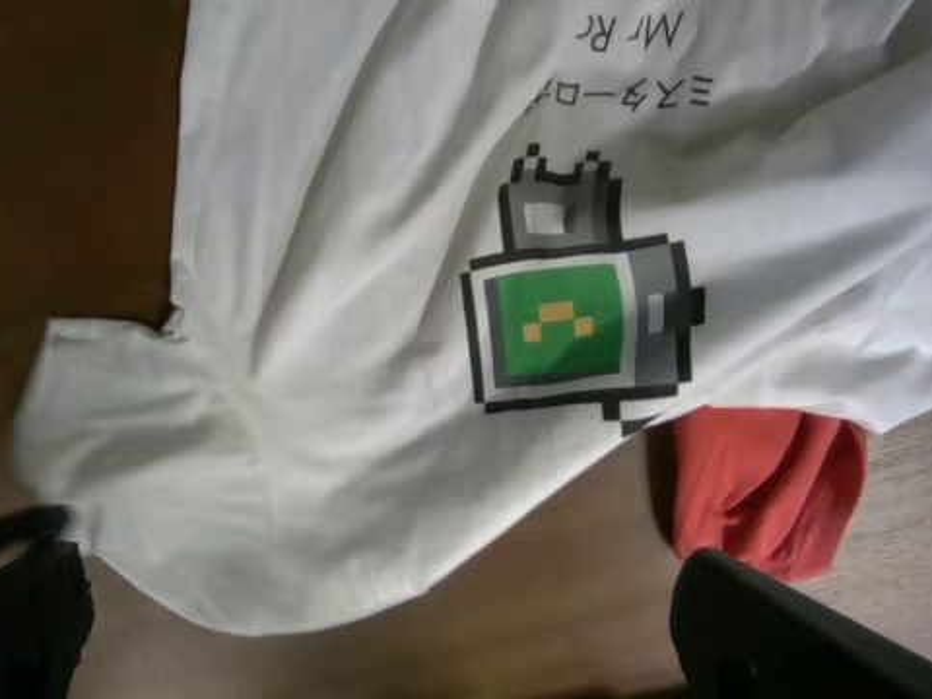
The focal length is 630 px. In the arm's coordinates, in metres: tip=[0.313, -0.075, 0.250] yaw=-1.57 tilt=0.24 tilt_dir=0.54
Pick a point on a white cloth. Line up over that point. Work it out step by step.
White cloth: pixel (276, 457)
Spot straight below the gripper: (443, 310)
Error right in the image ≈ -0.099 m
Error up in the image ≈ -0.093 m
Image right, in the arm's axes = (cos(yaw), sin(yaw)) = (cos(-1.57), sin(-1.57)) = (0.001, -1.000)
Image up, in the arm's axes = (-sin(yaw), cos(yaw)) = (1.000, 0.001)
Move = error right * image right + error up * image up = -0.099 * (0.001, -1.000) + (-0.093) * (1.000, 0.001) = (-0.093, 0.099) m
Target = tip + move = (0.313, -0.075) + (-0.093, 0.099) = (0.220, 0.024) m
Distance to move = sqrt((-0.093)^2 + 0.099^2) = 0.136 m
Lined up before the move (within 0.02 m)? 0.136 >= 0.02, so no
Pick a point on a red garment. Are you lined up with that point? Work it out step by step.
Red garment: pixel (771, 463)
Spot straight below the gripper: (443, 310)
Error right in the image ≈ 0.179 m
Error up in the image ≈ -0.080 m
Image right, in the arm's axes = (cos(yaw), sin(yaw)) = (cos(-1.57), sin(-1.57)) = (0.001, -1.000)
Image up, in the arm's axes = (-sin(yaw), cos(yaw)) = (1.000, 0.001)
Move = error right * image right + error up * image up = 0.179 * (0.001, -1.000) + (-0.080) * (1.000, 0.001) = (-0.080, -0.179) m
Target = tip + move = (0.313, -0.075) + (-0.080, -0.179) = (0.233, -0.254) m
Distance to move = sqrt((-0.080)^2 + (-0.179)^2) = 0.196 m
Lined up (within 0.02 m)? 0.196 >= 0.02, so no
